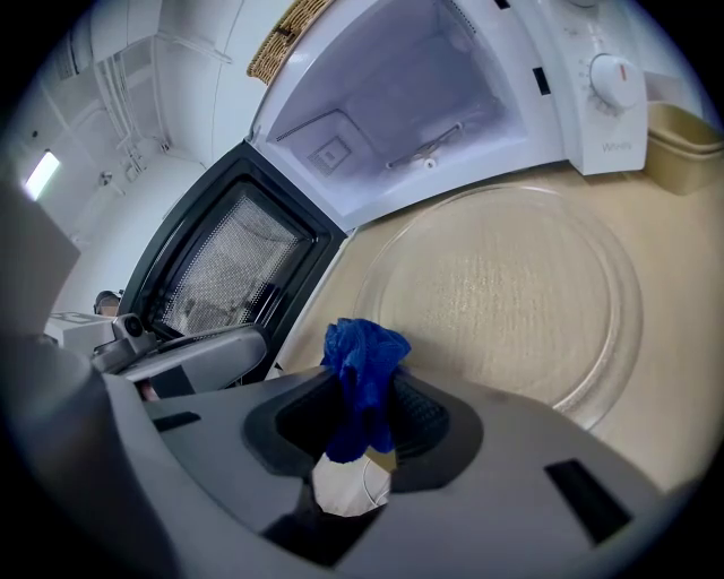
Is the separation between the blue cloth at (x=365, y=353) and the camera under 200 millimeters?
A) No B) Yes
B
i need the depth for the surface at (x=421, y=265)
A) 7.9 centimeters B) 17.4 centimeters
B
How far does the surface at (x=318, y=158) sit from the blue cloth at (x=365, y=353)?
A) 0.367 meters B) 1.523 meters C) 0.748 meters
A
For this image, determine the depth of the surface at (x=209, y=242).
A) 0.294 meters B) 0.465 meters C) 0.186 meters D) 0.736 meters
C
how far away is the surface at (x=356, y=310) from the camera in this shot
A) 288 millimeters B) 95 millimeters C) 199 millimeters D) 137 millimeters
C
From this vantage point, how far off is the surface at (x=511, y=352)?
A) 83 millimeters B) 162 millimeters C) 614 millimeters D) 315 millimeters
A
